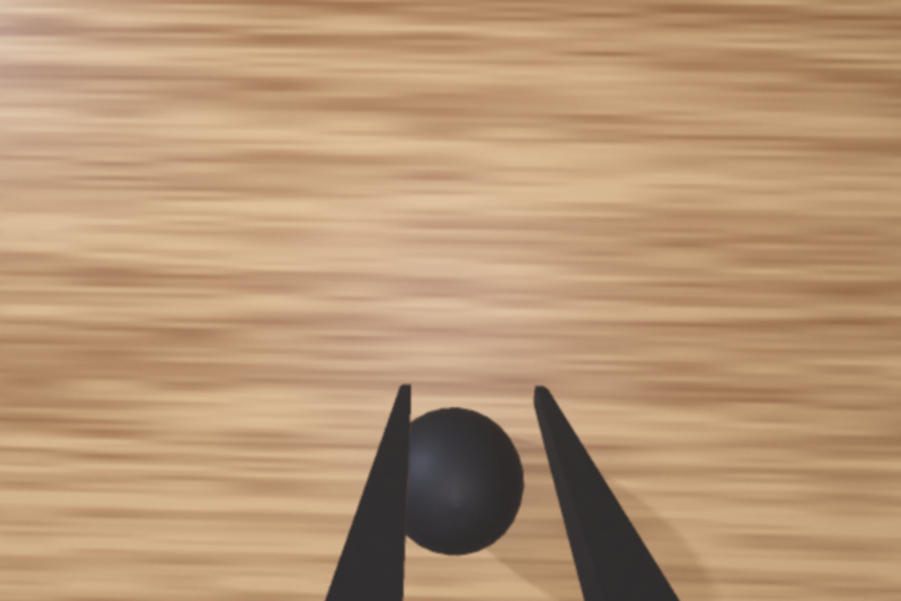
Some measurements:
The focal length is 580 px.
<question>How do I reposition the tool tip sideways and up or down so it's aimed at the ball?</question>
<answer>The offset is 0.001 metres to the left and 0.033 metres down.</answer>
<question>What's the planar correction from the current tool axis to the spot at pixel (568,573)?</question>
<answer>0.033 metres to the right and 0.084 metres down.</answer>
<question>What's the remaining forward stroke to the ball?</question>
<answer>0.012 metres in the pointing direction.</answer>
<question>Relative to the gripper, how far over to the left or right is the spot at pixel (514,342)?</question>
<answer>0.017 metres to the right.</answer>
<question>how much to nudge the hand left or right for the spot at pixel (607,356)</question>
<answer>Roughly 0.045 metres to the right.</answer>
